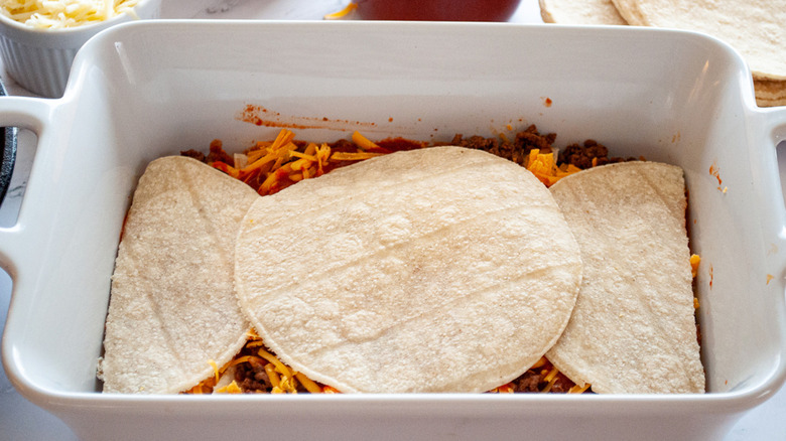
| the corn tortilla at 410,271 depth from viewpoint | 43.3 cm |
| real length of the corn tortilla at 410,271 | 14.8 cm |
